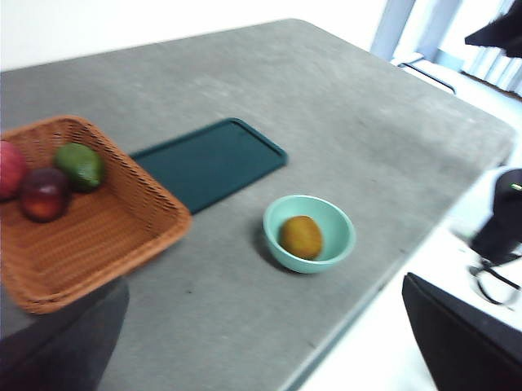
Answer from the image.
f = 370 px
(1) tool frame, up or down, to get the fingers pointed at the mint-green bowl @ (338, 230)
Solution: down
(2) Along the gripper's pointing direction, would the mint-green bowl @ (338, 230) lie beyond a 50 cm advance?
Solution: No
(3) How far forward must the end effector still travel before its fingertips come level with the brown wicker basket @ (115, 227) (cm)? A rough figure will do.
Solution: 34
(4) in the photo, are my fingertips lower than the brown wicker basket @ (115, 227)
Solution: Yes
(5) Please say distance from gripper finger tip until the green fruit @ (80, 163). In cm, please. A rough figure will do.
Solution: 45
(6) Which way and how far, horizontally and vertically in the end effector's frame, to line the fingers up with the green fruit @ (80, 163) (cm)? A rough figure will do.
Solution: 25 left, then 6 down
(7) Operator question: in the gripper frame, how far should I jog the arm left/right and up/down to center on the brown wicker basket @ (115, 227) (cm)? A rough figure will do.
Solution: 20 left, then 14 down
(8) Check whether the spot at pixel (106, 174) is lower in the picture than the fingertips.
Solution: No
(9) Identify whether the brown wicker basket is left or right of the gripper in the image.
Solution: left
